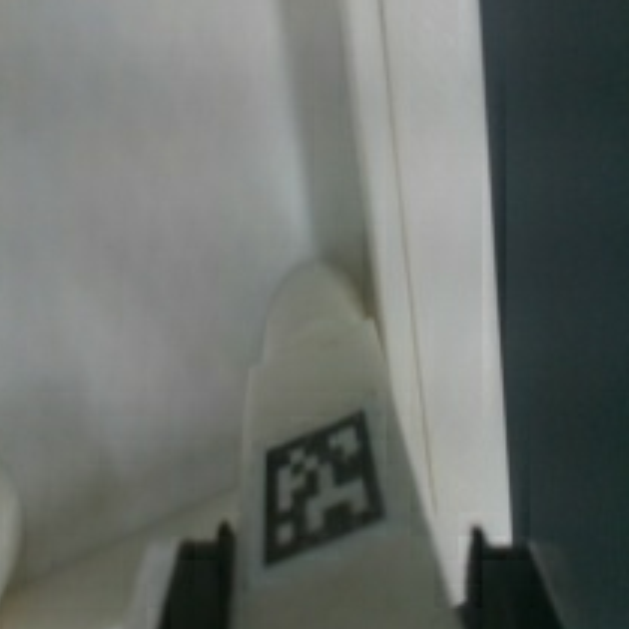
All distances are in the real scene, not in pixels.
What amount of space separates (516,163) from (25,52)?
0.135 meters

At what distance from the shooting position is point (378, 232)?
0.111 metres

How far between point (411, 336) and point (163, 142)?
2.86 inches

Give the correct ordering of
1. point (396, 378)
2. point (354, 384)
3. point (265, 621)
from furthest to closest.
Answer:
point (396, 378), point (354, 384), point (265, 621)

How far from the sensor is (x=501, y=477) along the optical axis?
12.9 centimetres

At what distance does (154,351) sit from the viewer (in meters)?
0.141

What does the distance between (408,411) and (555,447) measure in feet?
0.230

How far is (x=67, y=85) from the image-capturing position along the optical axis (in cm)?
12.5

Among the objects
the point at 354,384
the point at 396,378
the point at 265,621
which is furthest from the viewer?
the point at 396,378

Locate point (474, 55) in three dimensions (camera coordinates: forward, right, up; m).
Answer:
(0.104, 0.035, 0.032)

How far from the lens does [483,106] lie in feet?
0.350

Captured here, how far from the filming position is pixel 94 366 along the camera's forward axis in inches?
5.57

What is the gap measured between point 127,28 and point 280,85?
4.0 centimetres

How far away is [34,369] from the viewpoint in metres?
0.141

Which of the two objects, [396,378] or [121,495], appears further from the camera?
[121,495]

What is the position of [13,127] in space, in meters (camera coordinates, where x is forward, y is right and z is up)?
(0.126, -0.080, 0.028)

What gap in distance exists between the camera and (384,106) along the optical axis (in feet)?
0.346

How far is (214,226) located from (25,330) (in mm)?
58

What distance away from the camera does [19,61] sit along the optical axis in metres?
0.123

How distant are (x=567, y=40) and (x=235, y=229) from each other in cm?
9.8

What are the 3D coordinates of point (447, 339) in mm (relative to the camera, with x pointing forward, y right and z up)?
(119, 34, -4)

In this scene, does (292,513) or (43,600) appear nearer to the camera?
(292,513)

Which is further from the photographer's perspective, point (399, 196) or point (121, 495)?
point (121, 495)
